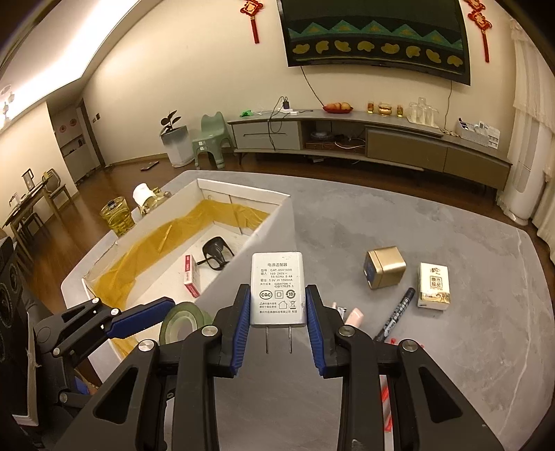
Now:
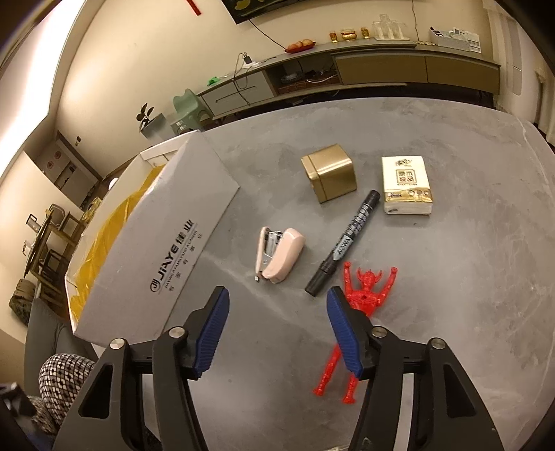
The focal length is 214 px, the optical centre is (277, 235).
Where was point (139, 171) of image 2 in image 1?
[190, 198]
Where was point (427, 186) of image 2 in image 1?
[448, 292]
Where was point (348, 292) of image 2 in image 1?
hidden
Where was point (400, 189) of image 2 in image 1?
[432, 292]
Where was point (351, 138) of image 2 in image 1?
[394, 235]
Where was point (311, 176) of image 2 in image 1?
[378, 270]
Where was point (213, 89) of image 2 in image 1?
[245, 122]
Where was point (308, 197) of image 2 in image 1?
[360, 280]
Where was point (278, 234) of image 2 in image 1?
[344, 310]
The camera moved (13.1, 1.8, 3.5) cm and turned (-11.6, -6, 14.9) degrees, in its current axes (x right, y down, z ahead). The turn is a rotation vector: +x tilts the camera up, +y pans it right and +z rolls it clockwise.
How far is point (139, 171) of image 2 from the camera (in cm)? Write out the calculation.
In image 1: (190, 198)
Lens distortion: too large to triangulate
Depth by eye ≈ 36.4 cm
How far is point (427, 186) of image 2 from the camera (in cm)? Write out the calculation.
In image 1: (448, 292)
Lens distortion: too large to triangulate
Depth by eye ≈ 17.6 cm
